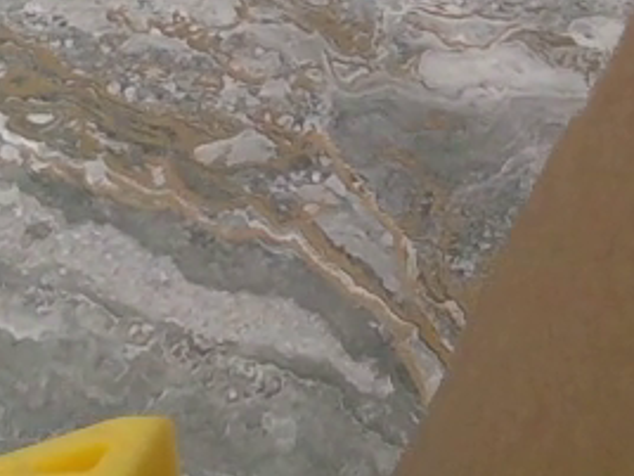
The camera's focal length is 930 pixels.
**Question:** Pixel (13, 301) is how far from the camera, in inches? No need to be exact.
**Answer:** It's 7 inches away.

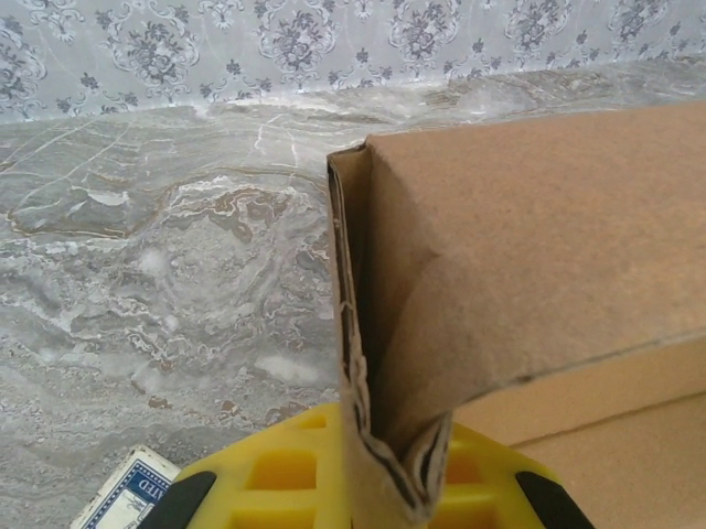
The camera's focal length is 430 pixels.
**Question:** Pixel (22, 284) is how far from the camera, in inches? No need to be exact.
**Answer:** It's 10 inches away.

